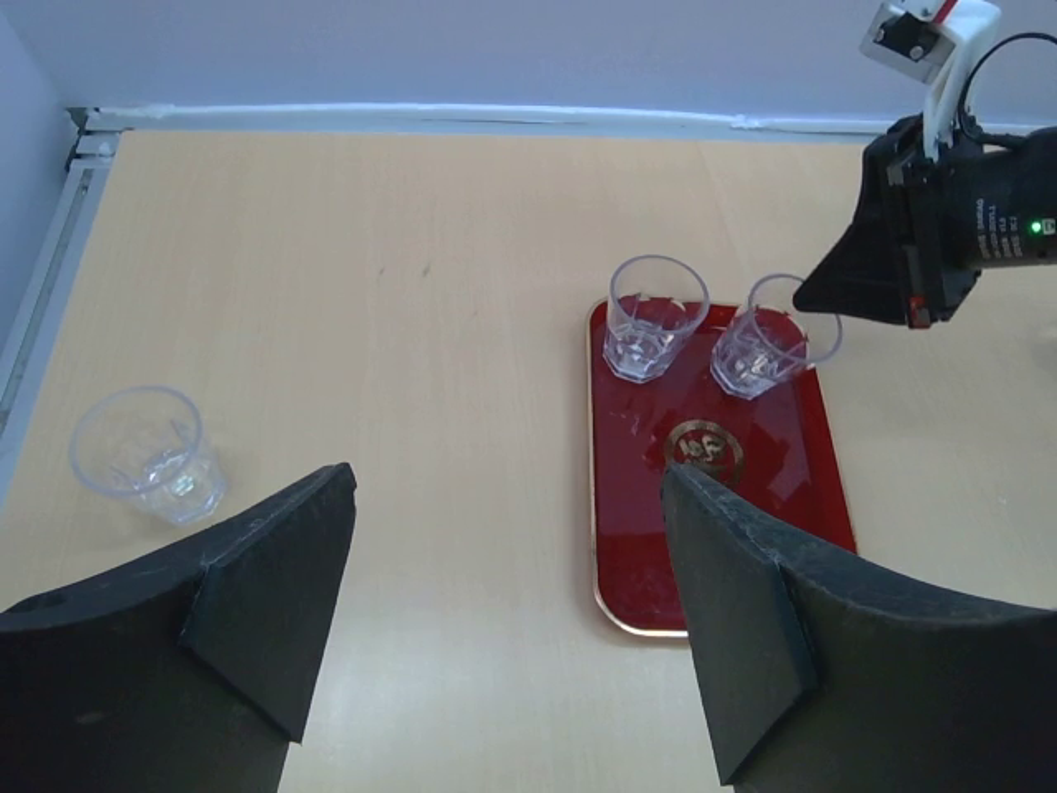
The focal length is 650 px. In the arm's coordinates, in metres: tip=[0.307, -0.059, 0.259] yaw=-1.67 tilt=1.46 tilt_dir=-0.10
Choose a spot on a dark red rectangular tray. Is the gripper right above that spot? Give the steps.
Dark red rectangular tray: pixel (765, 446)
Where the gripper would land: (484, 674)
Offset right in the image ≈ 0.184 m
Offset up in the image ≈ 0.146 m
Image right, in the arm's axes = (cos(yaw), sin(yaw)) = (cos(-1.67), sin(-1.67)) = (-0.099, -0.995)
Image up, in the arm's axes = (-sin(yaw), cos(yaw)) = (0.995, -0.099)
Move = offset right × image right + offset up × image up = 0.184 × (-0.099, -0.995) + 0.146 × (0.995, -0.099) = (0.127, -0.198) m
Target = tip + move = (0.307, -0.059) + (0.127, -0.198) = (0.434, -0.257) m
Length of the move = √(0.127² + (-0.198)²) = 0.235 m
Lined up (within 0.02 m)? 0.235 ≥ 0.02, so no
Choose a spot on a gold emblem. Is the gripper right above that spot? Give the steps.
Gold emblem: pixel (702, 445)
Where the gripper would land: (484, 674)
Offset right in the image ≈ 0.140 m
Offset up in the image ≈ 0.146 m
Image right, in the arm's axes = (cos(yaw), sin(yaw)) = (cos(-1.67), sin(-1.67)) = (-0.099, -0.995)
Image up, in the arm's axes = (-sin(yaw), cos(yaw)) = (0.995, -0.099)
Move = offset right × image right + offset up × image up = 0.140 × (-0.099, -0.995) + 0.146 × (0.995, -0.099) = (0.131, -0.154) m
Target = tip + move = (0.307, -0.059) + (0.131, -0.154) = (0.438, -0.213) m
Length of the move = √(0.131² + (-0.154)²) = 0.202 m
Lined up (within 0.02 m)? 0.202 ≥ 0.02, so no
